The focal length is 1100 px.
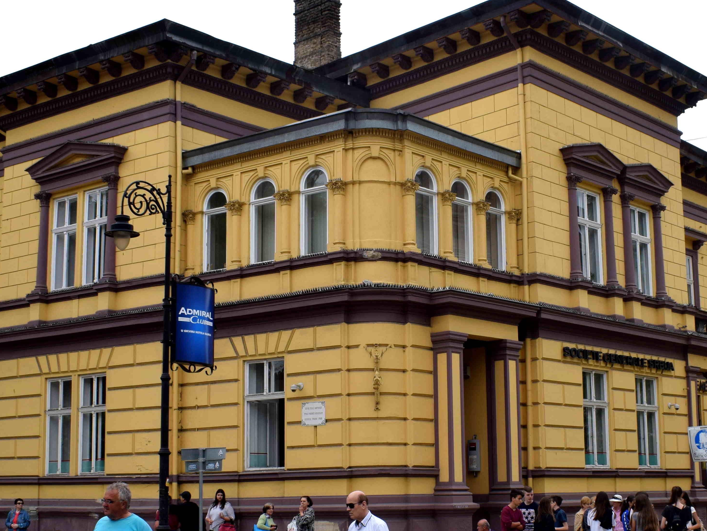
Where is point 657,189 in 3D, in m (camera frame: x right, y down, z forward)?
(8.01, -2.00, 28.70)

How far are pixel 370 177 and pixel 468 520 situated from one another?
290 inches

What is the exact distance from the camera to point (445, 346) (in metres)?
22.5

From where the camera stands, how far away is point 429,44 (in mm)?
26817

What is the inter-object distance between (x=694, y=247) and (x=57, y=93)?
19.7m

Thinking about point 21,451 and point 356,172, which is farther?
point 21,451

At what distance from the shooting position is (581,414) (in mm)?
24995

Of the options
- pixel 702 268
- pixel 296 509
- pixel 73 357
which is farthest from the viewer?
pixel 702 268

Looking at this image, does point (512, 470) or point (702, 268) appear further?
point (702, 268)

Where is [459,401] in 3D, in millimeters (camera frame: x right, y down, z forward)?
(2170, 2788, 22349)

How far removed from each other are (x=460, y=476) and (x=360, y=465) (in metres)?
2.10

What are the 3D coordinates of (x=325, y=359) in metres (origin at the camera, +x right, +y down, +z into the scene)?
(-0.58, 1.93, 22.60)

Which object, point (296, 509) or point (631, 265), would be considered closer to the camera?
point (296, 509)

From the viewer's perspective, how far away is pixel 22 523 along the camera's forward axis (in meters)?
25.6

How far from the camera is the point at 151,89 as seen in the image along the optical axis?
26.3 metres

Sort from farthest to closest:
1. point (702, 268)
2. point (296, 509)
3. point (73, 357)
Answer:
point (702, 268) → point (73, 357) → point (296, 509)

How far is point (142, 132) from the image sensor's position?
26.3 m

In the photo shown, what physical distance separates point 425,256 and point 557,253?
405cm

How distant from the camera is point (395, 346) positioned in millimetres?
22303

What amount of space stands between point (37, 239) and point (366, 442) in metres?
11.3

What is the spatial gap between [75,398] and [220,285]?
510 centimetres

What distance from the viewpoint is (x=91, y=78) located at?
2723cm

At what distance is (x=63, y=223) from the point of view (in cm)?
2803
